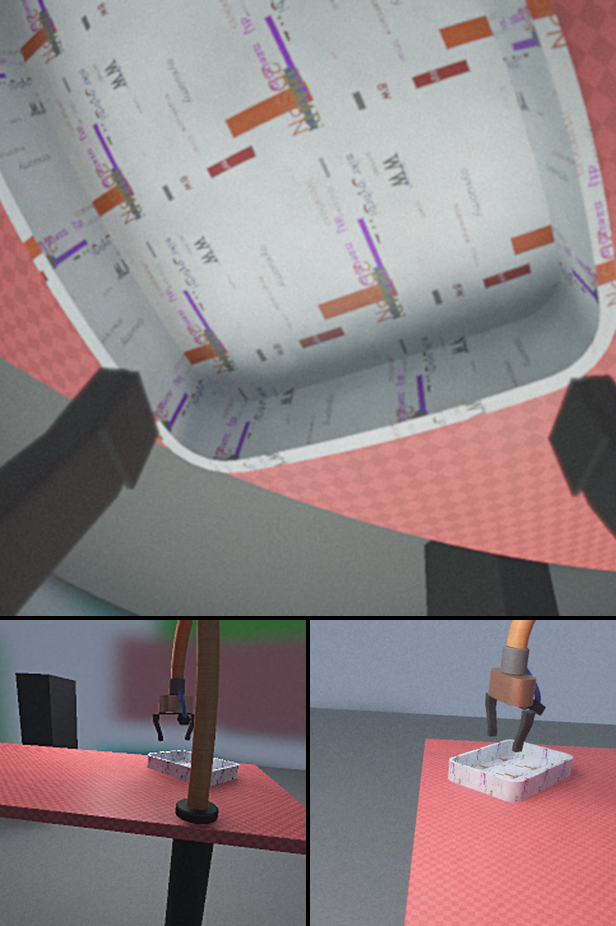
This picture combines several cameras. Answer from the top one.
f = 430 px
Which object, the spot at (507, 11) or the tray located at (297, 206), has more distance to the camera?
Of the spot at (507, 11) and the tray located at (297, 206), the more remote from the camera is the tray located at (297, 206).

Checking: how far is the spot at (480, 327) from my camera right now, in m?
The spot at (480, 327) appears at a camera distance of 0.183 metres.

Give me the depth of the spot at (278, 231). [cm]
The distance between the lens and the spot at (278, 231) is 17.6 centimetres.

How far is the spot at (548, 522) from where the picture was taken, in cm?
The estimated depth of the spot at (548, 522) from the camera is 25.5 centimetres.

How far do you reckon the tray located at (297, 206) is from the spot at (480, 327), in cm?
The segment joining the tray located at (297, 206) and the spot at (480, 327) has a length of 9.6 centimetres.

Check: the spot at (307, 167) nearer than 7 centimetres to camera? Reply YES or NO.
NO

